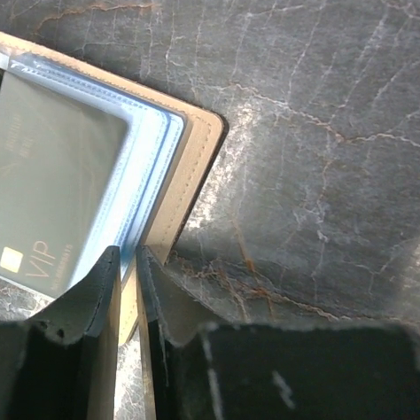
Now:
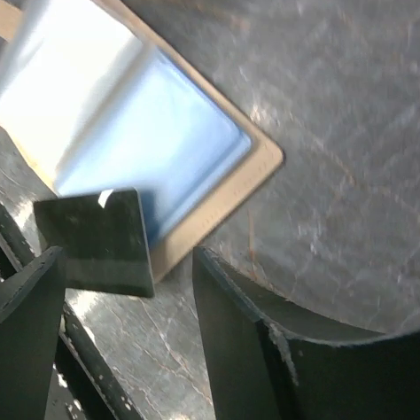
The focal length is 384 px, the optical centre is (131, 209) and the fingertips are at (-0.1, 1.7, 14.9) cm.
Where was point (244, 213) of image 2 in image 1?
[223, 217]
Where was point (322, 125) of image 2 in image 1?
[280, 85]
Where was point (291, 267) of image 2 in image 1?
[303, 266]
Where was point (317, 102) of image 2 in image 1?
[264, 60]
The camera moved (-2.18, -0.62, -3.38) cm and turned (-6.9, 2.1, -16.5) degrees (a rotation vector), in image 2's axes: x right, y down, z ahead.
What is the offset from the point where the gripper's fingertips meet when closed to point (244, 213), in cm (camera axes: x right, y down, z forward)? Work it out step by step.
Same point in image 1: (223, 217)
Lens distortion: small
Without the rotation = (223, 217) rotated by (6.9, -2.1, 16.5) degrees = (209, 195)
Disparity in x = 209 − 244 = -35 px
Pixels from centre = 209 − 131 = 78 px
Depth = (focal length × move right − pixels from centre × move ahead) / disparity = (384 × (-2.18) − 78 × (-3.38)) / (-35) = (-837.12 − (-263.64)) / (-35) = -573.48 / (-35) = 16.4 cm
Right of the camera = (x − centre x) × depth / focal length = (244 − 131) × 16.4 / 384 = 4.8 cm
Down from the camera = (y − centre y) × depth / focal length = (213 − 209) × 16.4 / 384 = 0.2 cm
Offset = (right, down, depth) − fingertips = (4.8, 0.2, 16.4) − (-0.1, 1.7, 14.9) = (4.9, -1.5, 1.5) cm
If I closed now, would that point be between the fingertips? no
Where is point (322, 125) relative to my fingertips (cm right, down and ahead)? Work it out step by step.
Same point in image 1: (280, 85)
Lens distortion: small
Without the rotation = (280, 85) rotated by (6.9, -2.1, 16.5) degrees = (306, 82)
Disparity in y = 82 − 125 = -43 px
Pixels from centre = 82 − 209 = -127 px
Depth = (focal length × move down − pixels from centre × move ahead) / disparity = (384 × (-0.62) − (-127) × (-3.38)) / (-43) = (-238.08 − 429.26) / (-43) = -667.34 / (-43) = 15.5 cm
Right of the camera = (x − centre x) × depth / focal length = (322 − 131) × 15.5 / 384 = 7.7 cm
Down from the camera = (y − centre y) × depth / focal length = (125 − 209) × 15.5 / 384 = -3.4 cm
Offset = (right, down, depth) − fingertips = (7.7, -3.4, 15.5) − (-0.1, 1.7, 14.9) = (7.8, -5.1, 0.6) cm
If I closed now, would that point be between the fingertips? no
